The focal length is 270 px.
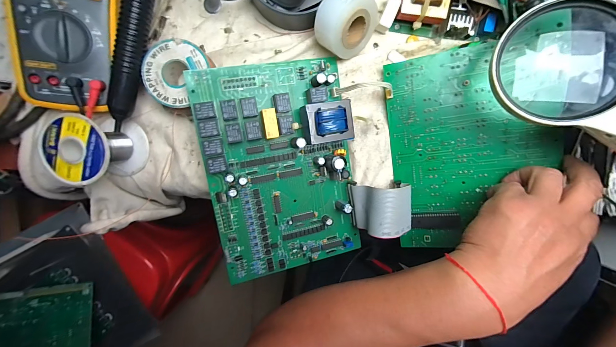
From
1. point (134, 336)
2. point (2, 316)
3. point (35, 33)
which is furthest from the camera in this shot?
point (134, 336)

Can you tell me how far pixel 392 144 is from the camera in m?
0.310

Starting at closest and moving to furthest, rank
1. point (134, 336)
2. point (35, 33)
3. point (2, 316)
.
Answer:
point (35, 33)
point (2, 316)
point (134, 336)

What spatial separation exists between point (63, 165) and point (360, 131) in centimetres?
29.6

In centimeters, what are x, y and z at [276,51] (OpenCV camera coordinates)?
(-3.6, -14.0, 30.4)

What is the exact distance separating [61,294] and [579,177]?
0.682m

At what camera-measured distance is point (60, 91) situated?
0.863 feet

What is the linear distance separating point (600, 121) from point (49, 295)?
70.0cm

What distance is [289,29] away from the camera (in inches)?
11.96

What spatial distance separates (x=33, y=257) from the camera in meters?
0.453

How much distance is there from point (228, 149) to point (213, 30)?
0.464ft

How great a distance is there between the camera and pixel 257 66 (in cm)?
27.4

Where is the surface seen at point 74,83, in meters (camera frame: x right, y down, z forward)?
(-0.228, -0.087, 0.259)

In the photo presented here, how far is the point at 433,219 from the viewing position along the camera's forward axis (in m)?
0.314

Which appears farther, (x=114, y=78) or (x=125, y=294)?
(x=125, y=294)

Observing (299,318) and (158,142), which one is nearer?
(299,318)

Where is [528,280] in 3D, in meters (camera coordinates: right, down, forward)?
(0.165, 0.080, 0.200)

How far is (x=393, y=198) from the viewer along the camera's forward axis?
0.887 feet

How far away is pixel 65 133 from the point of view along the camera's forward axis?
242 mm

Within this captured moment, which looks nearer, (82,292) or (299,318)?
(299,318)

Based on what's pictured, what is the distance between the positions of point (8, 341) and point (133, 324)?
161 mm

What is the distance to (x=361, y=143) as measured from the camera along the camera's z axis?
0.308 m

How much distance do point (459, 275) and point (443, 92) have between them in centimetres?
18.3
